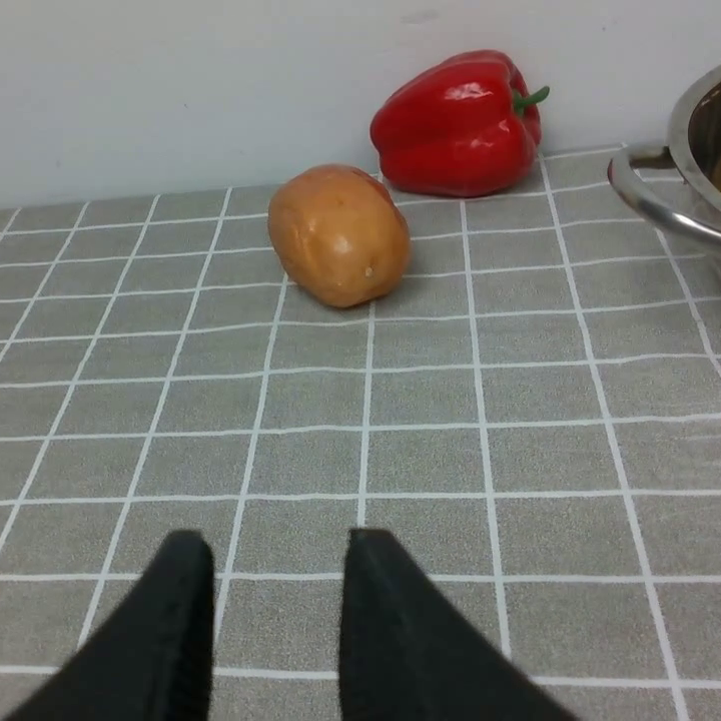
Question: open gripper how much for the potato?
Answer: Just about 6.0 cm.

Question: How far does the potato lie from the point of view of this shot?
Answer: Around 41.2 cm.

